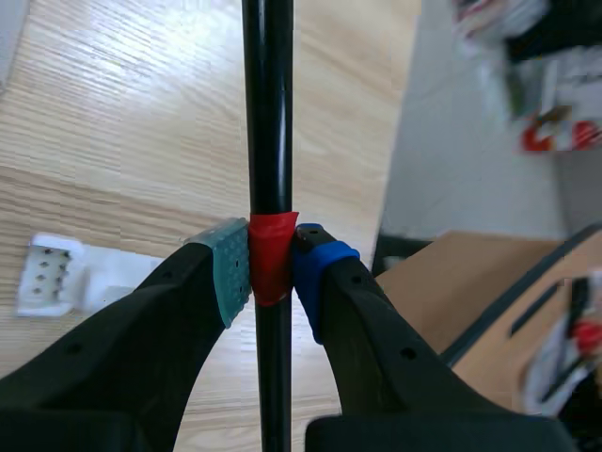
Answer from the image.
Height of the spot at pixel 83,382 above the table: 21.1 cm.
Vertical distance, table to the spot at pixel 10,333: 0.0 cm.
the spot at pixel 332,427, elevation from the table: 24.2 cm.
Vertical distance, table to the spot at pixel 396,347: 22.9 cm.
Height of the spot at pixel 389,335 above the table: 22.7 cm.
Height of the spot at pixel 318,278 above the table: 19.6 cm.
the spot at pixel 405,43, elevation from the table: 0.0 cm.
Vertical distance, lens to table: 27.4 cm.
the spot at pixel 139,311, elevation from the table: 19.9 cm.
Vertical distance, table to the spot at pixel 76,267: 2.9 cm.
